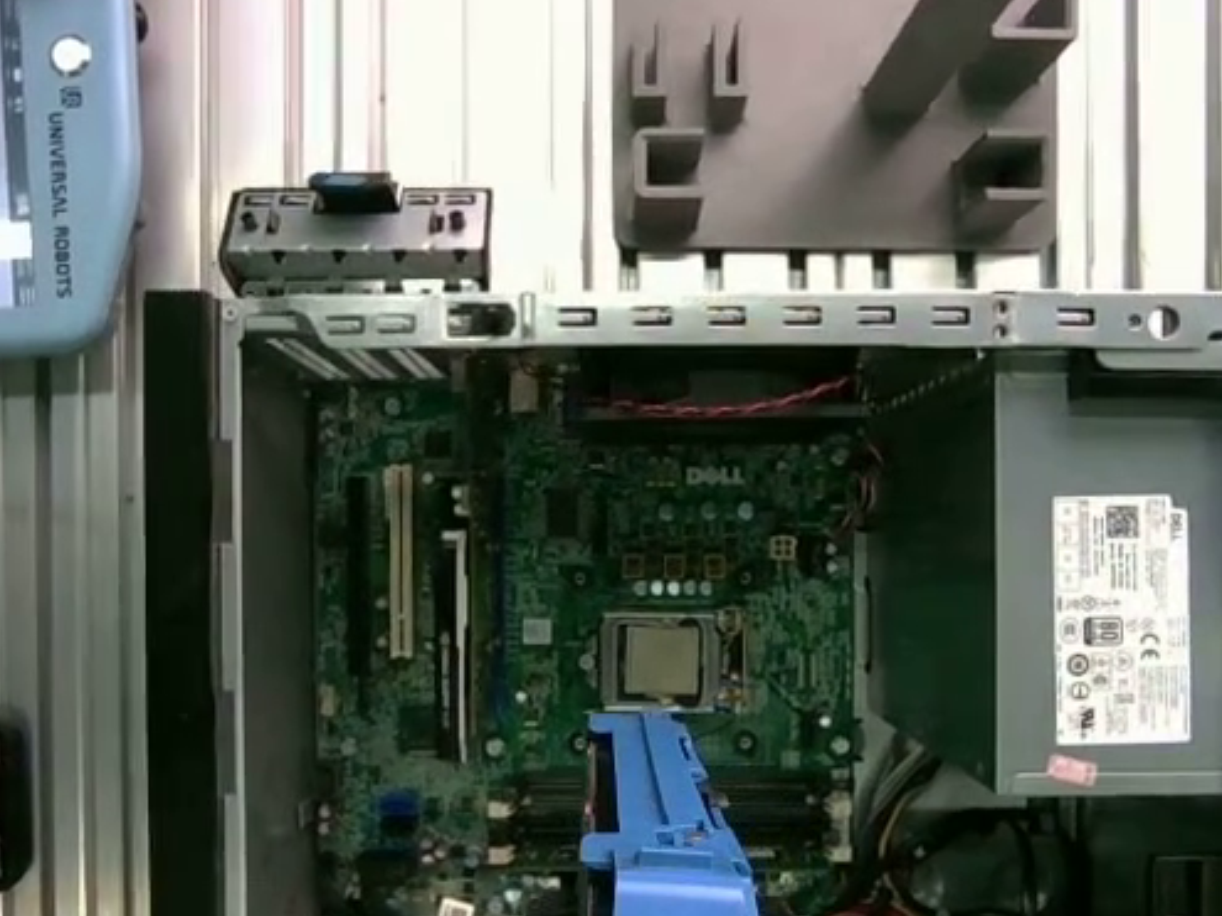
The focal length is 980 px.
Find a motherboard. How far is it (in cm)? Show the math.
Location: (539, 561)
Edges: (319, 651), (855, 651)
Apparent span = 855 − 319 = 536 px
True span ≈ 24.2 cm
Depth = focal length × true span ÷ apparent span = 980 × 24.2 ÷ 536 = 44.2 cm
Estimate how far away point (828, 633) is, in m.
0.442
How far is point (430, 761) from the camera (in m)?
0.440
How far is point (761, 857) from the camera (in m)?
0.436
